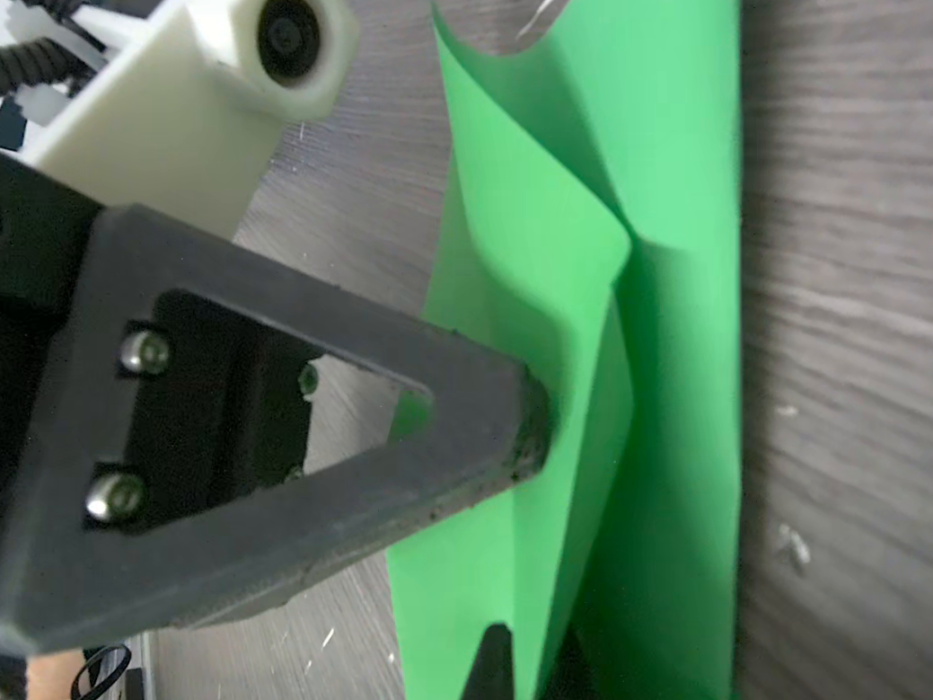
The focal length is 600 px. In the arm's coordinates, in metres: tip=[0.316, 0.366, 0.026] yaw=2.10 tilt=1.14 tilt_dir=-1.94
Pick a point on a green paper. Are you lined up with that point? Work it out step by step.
Green paper: pixel (627, 25)
Spot straight below the gripper: (572, 642)
Offset right in the image ~ 0.032 m
Offset up in the image ~ 0.088 m
Image right, in the arm's axes = (cos(yaw), sin(yaw)) = (cos(2.10), sin(2.10)) = (-0.505, 0.863)
Image up, in the arm's axes = (-sin(yaw), cos(yaw)) = (-0.863, -0.505)
Move = offset right * image right + offset up * image up = 0.032 * (-0.505, 0.863) + 0.088 * (-0.863, -0.505) = (-0.092, -0.017) m
Goal = tip + move = (0.316, 0.366) + (-0.092, -0.017) = (0.224, 0.349) m
Distance to move = sqrt((-0.092)**2 + (-0.017)**2) = 0.094 m
Lined up (within 0.02 m)? 0.094 >= 0.02, so no
